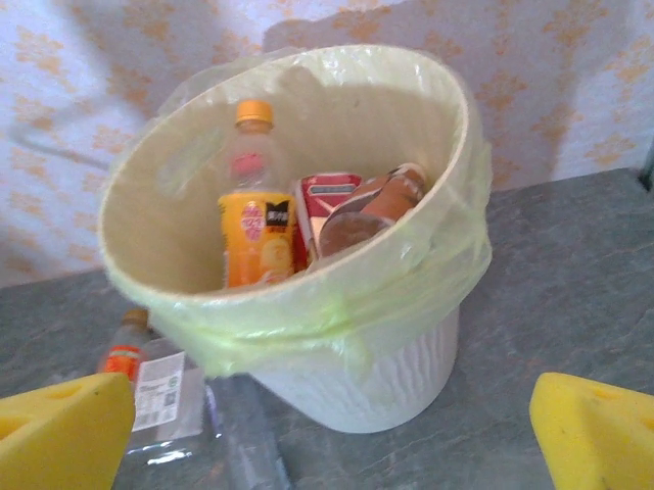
**Question:** does the gripper's pointing line pass within 4.4 cm of the orange juice bottle located at (258,211)
Format: JSON
**Answer:** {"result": false}

**Question:** Is the fingertip distance to the bin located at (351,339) shorter than 5.1 cm? Format: JSON
**Answer:** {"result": false}

**Question:** Let me know the depth of the orange juice bottle located at (258,211). In centimeters, please. No need to be exact. Format: JSON
**Answer:** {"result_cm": 30}

